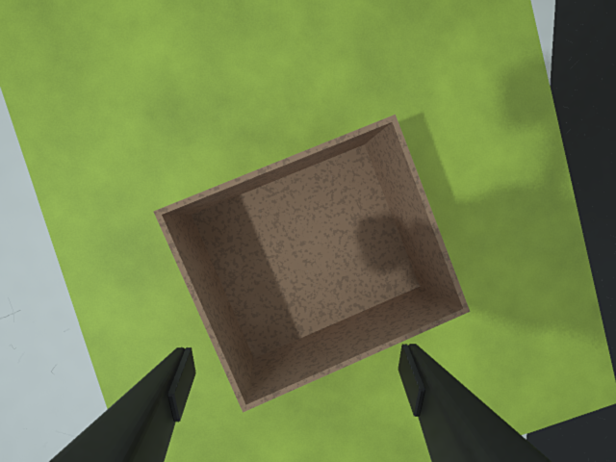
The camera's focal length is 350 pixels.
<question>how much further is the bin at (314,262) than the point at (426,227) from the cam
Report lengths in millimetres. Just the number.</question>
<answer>49</answer>
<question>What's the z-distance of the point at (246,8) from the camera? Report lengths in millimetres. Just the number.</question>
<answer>235</answer>
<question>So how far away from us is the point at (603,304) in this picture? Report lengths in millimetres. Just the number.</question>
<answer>1082</answer>
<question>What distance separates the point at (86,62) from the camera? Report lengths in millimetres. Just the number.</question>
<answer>228</answer>
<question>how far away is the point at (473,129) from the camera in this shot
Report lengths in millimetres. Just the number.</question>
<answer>252</answer>
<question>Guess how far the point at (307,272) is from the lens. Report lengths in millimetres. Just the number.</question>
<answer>244</answer>
